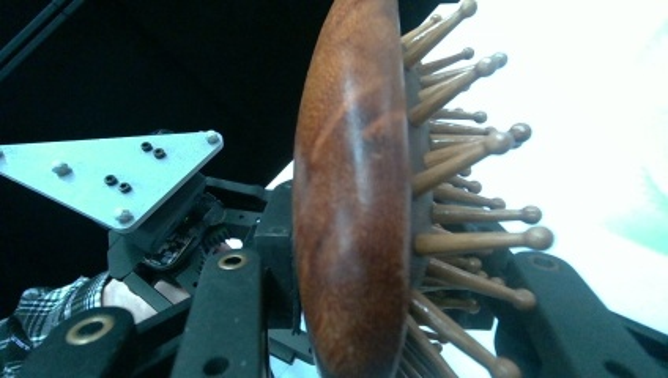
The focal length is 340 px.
depth from camera for the surface at (626, 76)
=> 28.5cm.
closer to camera: the surface at (55, 118) or the surface at (267, 62)?
=> The surface at (55, 118).
Which is farther from the spot the photo was taken from, the surface at (487, 30) or the surface at (610, 196)?
=> The surface at (487, 30).
